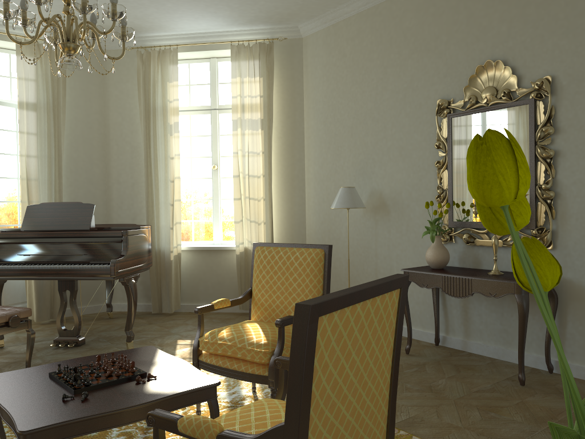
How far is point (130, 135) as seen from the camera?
6736 mm

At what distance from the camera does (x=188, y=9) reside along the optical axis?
5.72 metres

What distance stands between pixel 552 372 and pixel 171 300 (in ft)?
14.2

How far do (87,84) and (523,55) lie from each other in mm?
5233

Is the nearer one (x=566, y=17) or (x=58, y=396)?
(x=58, y=396)

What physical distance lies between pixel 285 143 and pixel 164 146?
5.06 ft

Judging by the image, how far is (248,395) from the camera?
3.60m

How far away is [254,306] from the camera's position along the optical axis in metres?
3.60

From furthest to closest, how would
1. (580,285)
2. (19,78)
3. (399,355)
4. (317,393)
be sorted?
(19,78) → (580,285) → (399,355) → (317,393)

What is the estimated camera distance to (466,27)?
456 cm

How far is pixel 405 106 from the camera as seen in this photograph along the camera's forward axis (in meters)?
5.13

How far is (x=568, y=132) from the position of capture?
3887 millimetres

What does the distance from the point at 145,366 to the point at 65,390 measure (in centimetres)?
45

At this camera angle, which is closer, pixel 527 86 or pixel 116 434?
pixel 116 434

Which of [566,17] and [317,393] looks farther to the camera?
[566,17]

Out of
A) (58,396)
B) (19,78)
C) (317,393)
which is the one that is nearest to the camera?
(317,393)

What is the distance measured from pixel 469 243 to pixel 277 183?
2712 mm

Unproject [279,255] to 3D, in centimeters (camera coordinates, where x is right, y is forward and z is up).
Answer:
(-9, 351, -25)

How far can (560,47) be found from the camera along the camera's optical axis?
12.8 feet

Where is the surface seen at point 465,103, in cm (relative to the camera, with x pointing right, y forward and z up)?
(157, 458, 105)

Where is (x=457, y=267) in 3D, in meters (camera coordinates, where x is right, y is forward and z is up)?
(1.48, 4.56, -0.43)

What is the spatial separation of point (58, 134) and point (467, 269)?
4991 mm

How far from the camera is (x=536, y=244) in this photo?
43cm
